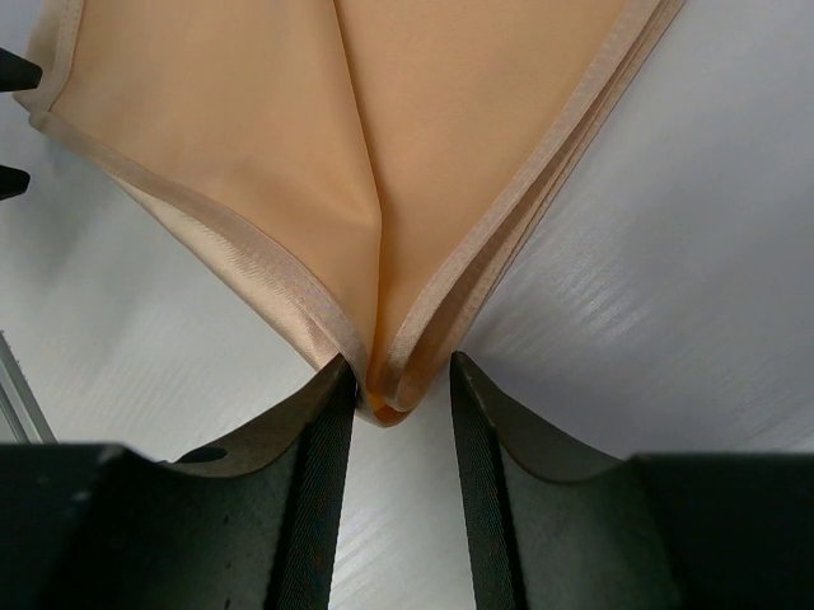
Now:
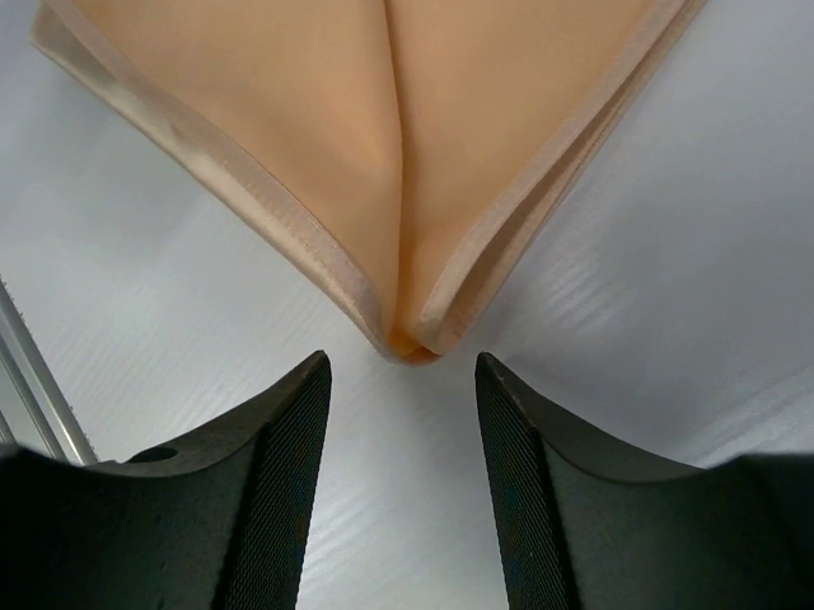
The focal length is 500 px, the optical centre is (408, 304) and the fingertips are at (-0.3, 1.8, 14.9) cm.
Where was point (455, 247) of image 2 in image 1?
[416, 298]
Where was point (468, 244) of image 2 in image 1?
[426, 298]
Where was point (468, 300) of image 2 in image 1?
[432, 352]
